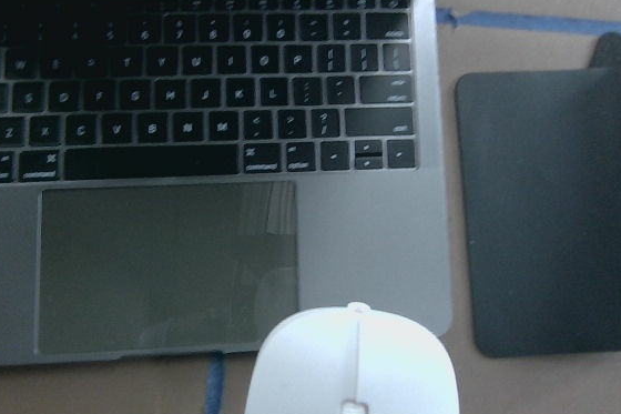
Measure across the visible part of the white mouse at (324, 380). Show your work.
Actual span ≈ 5.4 cm
Edge pixels: (252, 380), (455, 380)
Span in pixels = 455 - 252 = 203 px
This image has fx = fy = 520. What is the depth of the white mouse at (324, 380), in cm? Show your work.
Distance from the camera = focal length * actual span / span in pixels = 520 * 5.4 / 203 = 13.8 cm
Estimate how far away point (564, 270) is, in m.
0.300
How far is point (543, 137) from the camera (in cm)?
30.8
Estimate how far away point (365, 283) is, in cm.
28.9
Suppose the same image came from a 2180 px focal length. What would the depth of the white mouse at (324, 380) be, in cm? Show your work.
Distance from the camera = focal length * actual span / span in pixels = 2180 * 5.4 / 203 = 58.0 cm
